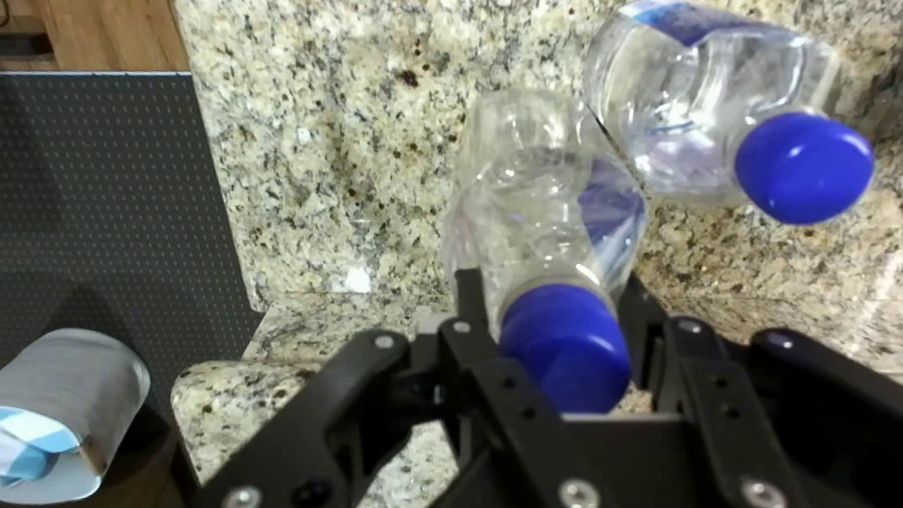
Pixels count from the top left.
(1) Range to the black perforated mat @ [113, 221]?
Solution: 1337 millimeters
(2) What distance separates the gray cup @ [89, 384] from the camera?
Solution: 1374 millimeters
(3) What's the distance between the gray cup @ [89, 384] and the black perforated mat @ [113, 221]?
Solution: 443 millimeters
